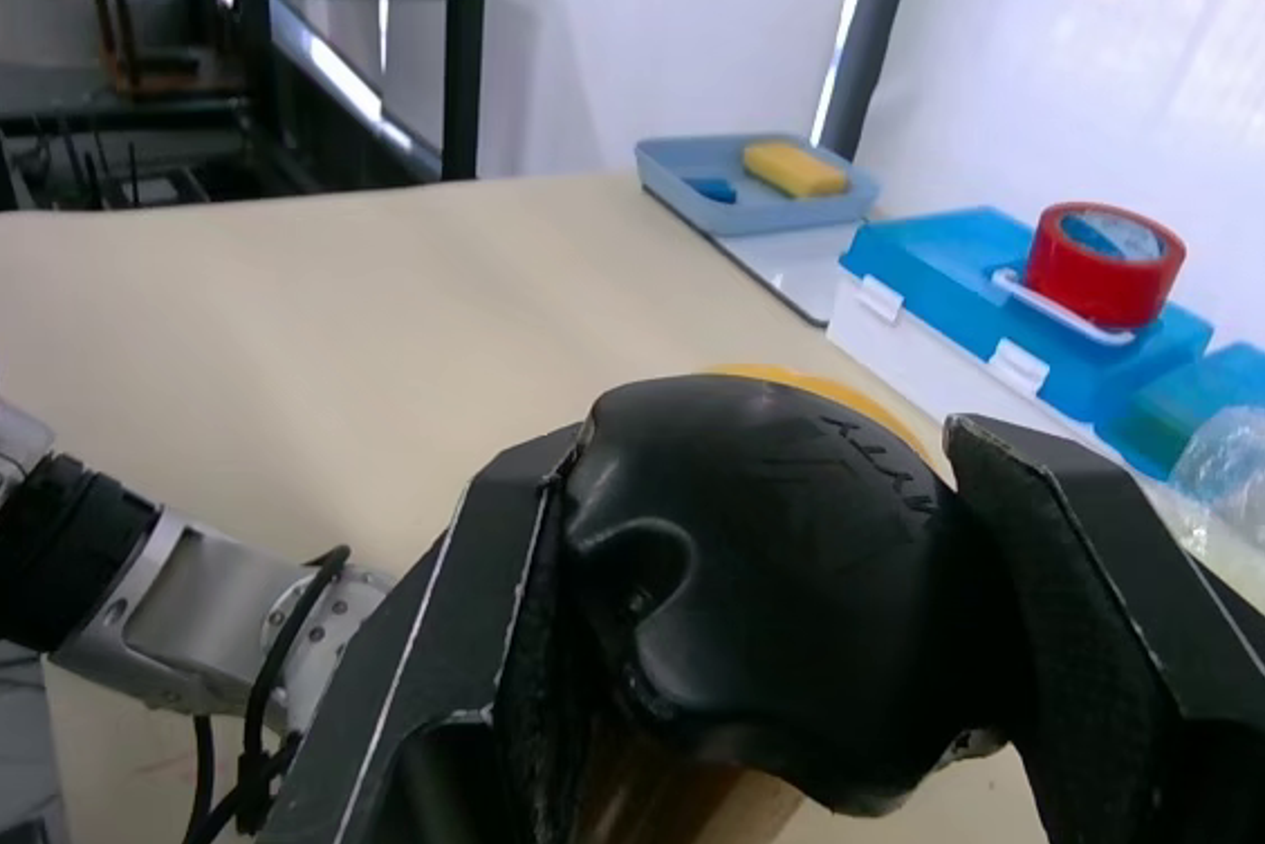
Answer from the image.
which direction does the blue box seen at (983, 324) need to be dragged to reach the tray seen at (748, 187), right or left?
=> left
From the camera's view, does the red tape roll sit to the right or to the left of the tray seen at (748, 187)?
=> right
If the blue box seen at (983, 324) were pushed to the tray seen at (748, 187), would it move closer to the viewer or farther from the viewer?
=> farther
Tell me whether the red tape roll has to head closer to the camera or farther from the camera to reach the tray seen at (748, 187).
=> farther
